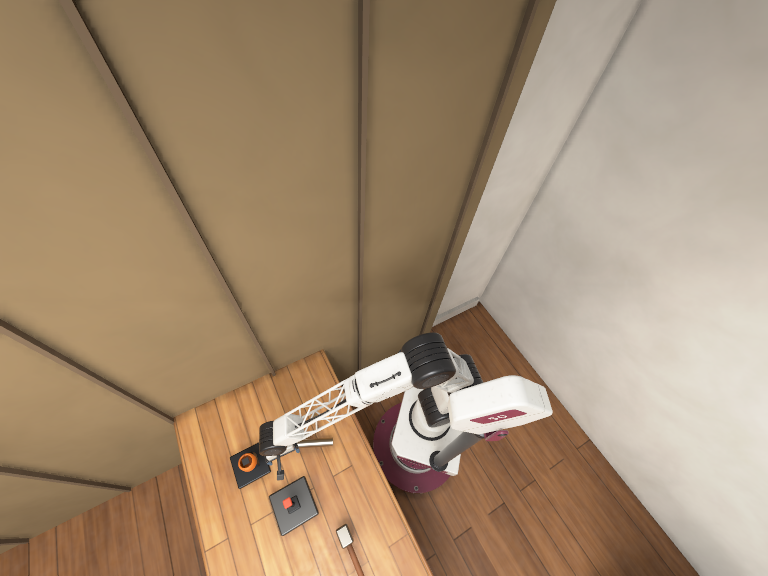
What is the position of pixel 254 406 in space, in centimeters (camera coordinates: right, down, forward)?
(-61.6, 56.4, 165.9)

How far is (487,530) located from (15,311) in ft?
7.879

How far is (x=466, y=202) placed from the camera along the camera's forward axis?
55.45 inches

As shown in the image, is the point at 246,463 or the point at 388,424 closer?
the point at 246,463

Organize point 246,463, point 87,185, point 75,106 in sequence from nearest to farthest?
point 75,106, point 87,185, point 246,463

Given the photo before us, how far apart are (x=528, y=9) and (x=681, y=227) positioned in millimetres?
1129

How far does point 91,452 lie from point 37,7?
166.3 centimetres

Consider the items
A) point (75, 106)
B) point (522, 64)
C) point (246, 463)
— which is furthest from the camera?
point (246, 463)

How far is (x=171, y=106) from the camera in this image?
67.6 centimetres

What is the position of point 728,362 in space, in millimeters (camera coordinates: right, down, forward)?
(1463, 316, 1480)

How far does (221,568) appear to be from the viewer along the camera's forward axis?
132.2 centimetres

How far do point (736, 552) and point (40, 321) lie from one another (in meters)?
3.081

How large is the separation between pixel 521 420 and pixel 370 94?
0.889 meters

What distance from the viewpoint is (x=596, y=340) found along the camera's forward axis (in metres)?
2.054

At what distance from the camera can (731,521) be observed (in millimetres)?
1734

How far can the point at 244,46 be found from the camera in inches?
26.00

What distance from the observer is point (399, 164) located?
1096mm

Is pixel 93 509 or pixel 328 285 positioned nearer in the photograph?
pixel 328 285

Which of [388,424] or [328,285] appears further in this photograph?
[388,424]

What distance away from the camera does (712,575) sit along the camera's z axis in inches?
76.83

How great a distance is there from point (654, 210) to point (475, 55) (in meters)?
1.135

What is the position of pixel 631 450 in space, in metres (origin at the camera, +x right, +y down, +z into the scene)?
(1.513, 0.993, 2.131)

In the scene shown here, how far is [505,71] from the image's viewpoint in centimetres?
102.2
